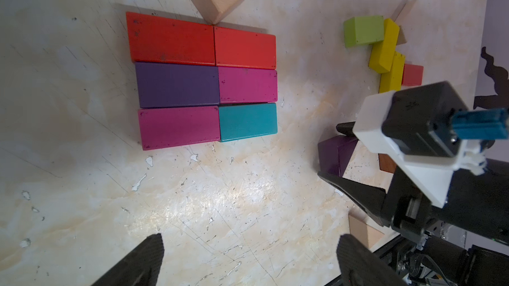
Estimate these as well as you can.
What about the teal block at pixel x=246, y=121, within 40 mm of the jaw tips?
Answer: Nope.
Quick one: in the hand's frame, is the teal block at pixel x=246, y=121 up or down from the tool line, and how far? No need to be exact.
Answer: Up: 1 in.
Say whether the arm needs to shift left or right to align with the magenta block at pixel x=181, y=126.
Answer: Left.
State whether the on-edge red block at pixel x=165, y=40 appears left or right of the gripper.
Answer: Left.
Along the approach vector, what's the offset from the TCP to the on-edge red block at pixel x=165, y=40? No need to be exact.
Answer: 4 in.
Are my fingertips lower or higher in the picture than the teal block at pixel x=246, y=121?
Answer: Lower.
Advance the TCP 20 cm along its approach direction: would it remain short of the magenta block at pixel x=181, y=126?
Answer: Nope.
